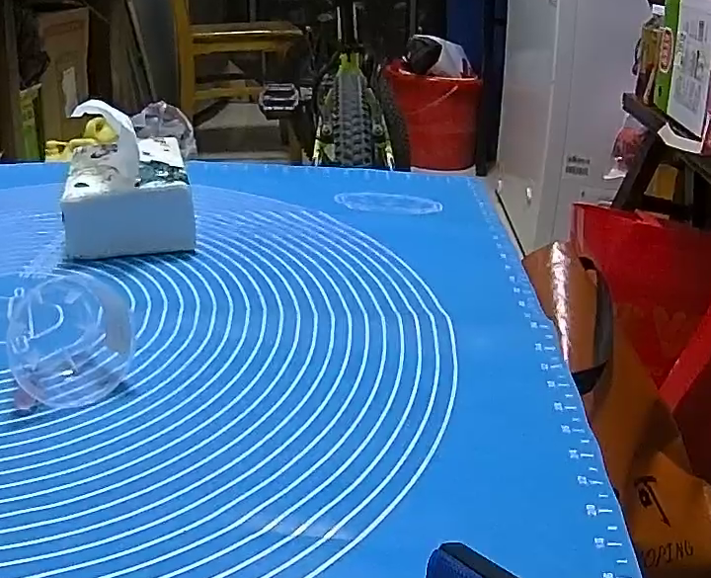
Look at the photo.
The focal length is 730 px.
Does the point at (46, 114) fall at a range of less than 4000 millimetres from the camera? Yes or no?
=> yes
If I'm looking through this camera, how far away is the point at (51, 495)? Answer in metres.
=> approximately 0.269 metres
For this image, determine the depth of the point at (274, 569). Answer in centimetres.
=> approximately 24.7 centimetres
